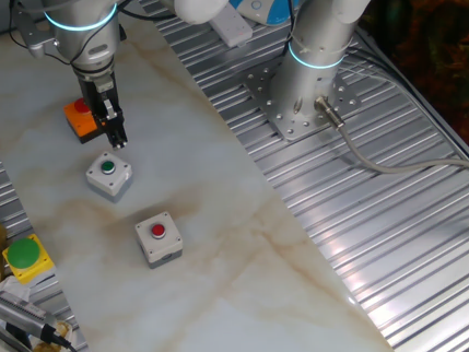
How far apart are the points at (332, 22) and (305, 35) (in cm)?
7.0
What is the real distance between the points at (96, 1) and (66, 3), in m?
0.039
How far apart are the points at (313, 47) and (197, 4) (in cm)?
48.3
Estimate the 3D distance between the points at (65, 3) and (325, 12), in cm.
53.1
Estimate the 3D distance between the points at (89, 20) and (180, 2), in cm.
13.2
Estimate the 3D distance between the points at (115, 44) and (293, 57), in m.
0.486
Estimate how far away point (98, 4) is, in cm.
65.8
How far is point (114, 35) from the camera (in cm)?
73.3
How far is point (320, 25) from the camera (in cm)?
98.4
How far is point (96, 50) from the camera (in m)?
0.724
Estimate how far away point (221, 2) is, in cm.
65.4
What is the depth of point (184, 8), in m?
0.625
